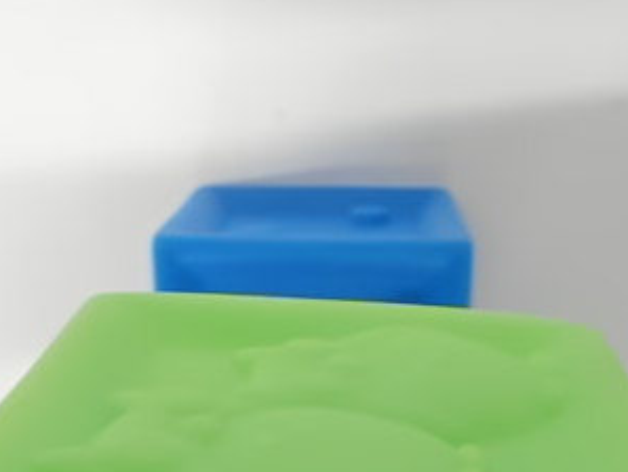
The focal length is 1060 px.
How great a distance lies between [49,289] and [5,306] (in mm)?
11

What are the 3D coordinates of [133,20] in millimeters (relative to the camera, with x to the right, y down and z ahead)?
(-36, -43, 222)

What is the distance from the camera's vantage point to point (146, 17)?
0.22m

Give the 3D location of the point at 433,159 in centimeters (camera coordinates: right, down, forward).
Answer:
(2.5, -1.6, 22.5)

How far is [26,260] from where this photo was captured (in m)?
0.23

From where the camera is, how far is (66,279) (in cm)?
23.4

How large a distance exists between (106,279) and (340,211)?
5.6 cm

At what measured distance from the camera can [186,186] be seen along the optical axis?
9.00 inches

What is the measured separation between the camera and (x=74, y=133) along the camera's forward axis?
22.7 centimetres

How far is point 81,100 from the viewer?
0.23 m

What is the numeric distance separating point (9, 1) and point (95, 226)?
4.8 cm

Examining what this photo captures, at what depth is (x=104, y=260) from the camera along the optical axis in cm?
23.2

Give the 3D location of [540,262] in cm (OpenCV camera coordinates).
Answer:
(4.9, 0.6, 22.9)

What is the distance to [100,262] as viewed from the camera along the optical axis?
232mm

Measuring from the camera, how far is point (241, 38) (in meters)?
0.22
